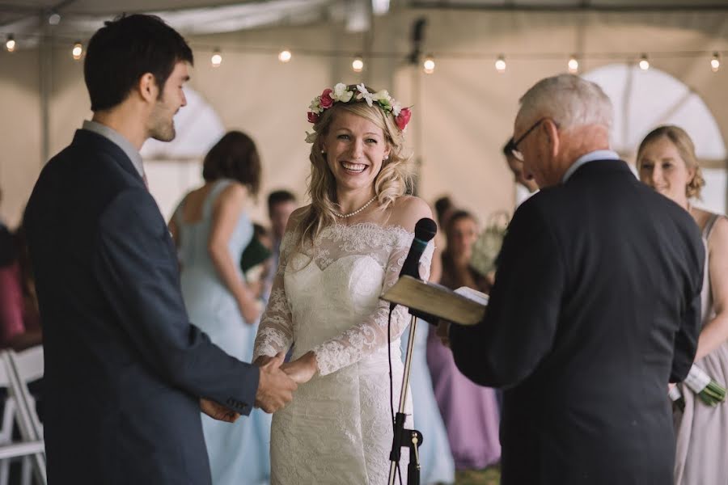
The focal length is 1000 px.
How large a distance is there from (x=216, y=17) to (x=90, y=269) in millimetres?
7173

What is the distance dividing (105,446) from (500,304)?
41.8 inches

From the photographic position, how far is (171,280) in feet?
8.46

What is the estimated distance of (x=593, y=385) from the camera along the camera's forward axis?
2.46 m

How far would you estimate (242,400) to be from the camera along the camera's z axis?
9.03 ft

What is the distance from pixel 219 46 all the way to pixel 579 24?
11.8 feet

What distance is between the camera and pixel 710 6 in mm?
9891

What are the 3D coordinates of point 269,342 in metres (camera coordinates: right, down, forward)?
(-0.32, 0.34, 3.44)

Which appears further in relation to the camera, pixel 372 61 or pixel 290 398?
pixel 372 61

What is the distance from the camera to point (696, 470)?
13.0 feet

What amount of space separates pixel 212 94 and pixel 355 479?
6.76m

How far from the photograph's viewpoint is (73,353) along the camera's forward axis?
2.54 meters

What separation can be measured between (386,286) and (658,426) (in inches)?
44.4

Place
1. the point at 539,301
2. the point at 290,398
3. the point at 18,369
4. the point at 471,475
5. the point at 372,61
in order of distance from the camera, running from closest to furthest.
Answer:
the point at 539,301 < the point at 290,398 < the point at 18,369 < the point at 471,475 < the point at 372,61

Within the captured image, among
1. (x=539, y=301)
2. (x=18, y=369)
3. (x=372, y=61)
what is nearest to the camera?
(x=539, y=301)

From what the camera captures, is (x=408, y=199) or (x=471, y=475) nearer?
(x=408, y=199)

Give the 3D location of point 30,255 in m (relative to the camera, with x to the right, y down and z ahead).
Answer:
(-0.90, 0.04, 2.68)

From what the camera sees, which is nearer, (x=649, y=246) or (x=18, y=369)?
(x=649, y=246)

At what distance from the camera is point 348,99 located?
3562 mm

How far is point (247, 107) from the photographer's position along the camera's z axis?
9.77 metres

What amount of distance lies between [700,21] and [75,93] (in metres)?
6.06

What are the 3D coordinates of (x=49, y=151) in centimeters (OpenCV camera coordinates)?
(-280, -81, 889)

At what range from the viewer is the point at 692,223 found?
2.58m
